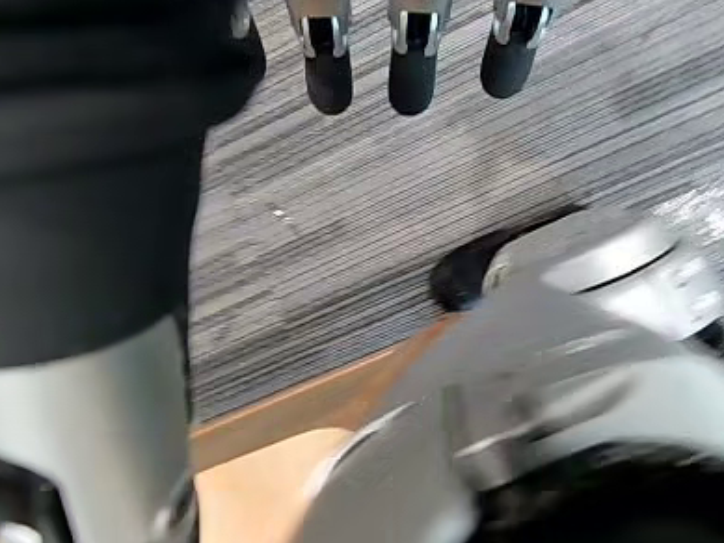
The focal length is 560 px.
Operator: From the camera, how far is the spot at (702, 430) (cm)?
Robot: about 10.0 centimetres
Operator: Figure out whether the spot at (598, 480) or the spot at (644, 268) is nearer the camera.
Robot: the spot at (598, 480)
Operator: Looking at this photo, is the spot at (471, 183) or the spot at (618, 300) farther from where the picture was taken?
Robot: the spot at (471, 183)
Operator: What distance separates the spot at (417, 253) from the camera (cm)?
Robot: about 60.7 centimetres
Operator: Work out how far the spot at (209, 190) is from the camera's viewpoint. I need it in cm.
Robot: about 65.0 centimetres
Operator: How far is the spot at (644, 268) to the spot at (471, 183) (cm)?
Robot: about 32.6 centimetres
